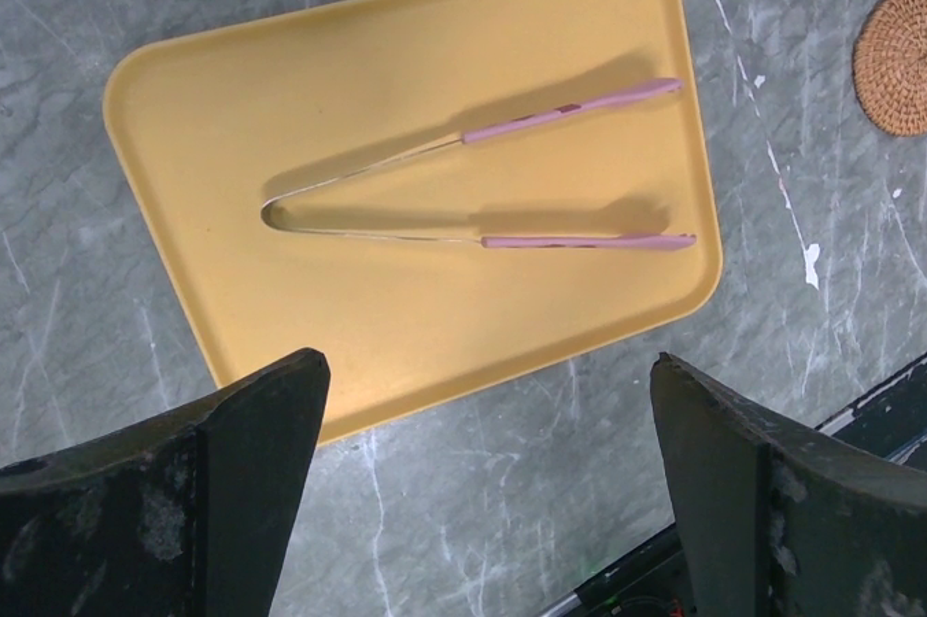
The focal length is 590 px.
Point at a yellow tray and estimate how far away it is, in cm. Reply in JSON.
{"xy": [262, 103], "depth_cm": 30.2}
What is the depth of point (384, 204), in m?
0.328
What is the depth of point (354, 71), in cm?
31.0
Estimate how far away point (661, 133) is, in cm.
36.2
